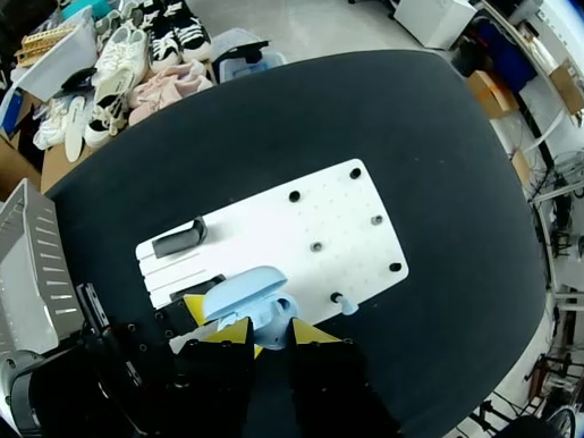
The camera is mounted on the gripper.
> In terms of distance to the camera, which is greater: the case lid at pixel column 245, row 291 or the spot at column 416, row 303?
the spot at column 416, row 303
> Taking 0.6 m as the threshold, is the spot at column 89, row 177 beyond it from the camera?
no
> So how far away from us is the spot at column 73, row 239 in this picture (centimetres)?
24 cm
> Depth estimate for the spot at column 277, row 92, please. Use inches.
12 in
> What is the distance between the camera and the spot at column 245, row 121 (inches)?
12 in
